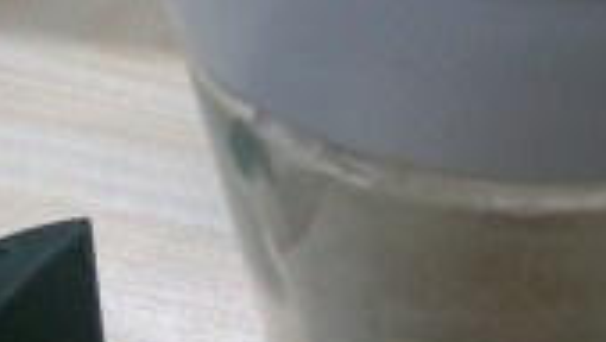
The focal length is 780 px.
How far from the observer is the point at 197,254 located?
5.30 inches

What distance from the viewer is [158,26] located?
0.18 m

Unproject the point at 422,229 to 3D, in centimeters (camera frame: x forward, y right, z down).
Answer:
(4.9, 0.8, 0.4)

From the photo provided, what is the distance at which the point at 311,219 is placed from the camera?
5.4 centimetres

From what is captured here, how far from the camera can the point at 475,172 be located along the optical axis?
0.04m

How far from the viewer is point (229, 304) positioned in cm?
12.6

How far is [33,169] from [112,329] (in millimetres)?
43

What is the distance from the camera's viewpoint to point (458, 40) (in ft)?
0.12

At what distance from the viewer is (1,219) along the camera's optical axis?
14.6cm

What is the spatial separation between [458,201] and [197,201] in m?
0.10

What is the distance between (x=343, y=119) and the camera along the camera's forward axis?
0.04 meters

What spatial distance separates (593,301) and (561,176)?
14mm

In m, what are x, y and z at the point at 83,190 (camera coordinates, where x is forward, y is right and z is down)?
(0.148, -0.040, 0.004)

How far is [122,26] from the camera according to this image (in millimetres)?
185

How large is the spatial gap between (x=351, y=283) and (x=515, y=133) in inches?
0.79

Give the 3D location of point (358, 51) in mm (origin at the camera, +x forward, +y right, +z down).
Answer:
(41, 3, -6)

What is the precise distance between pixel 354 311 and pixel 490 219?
0.055 ft
